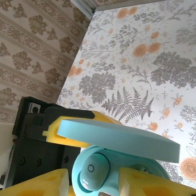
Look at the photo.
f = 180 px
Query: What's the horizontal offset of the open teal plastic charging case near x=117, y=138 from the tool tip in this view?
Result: 1 cm to the right
